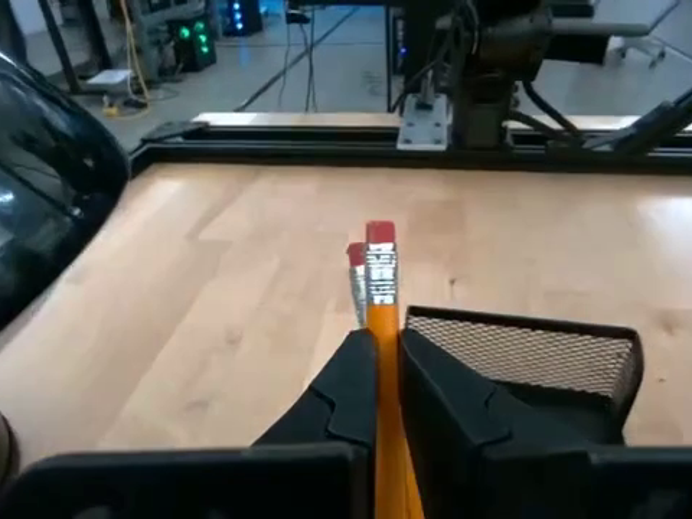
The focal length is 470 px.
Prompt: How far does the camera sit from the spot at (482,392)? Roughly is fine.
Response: Maybe 0.07m.

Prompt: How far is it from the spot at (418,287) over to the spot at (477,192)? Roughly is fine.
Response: About 0.16m.

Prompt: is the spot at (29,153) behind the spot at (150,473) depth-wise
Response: Yes

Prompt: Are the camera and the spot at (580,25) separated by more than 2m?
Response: No

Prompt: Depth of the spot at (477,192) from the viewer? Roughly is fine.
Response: Roughly 0.43m.

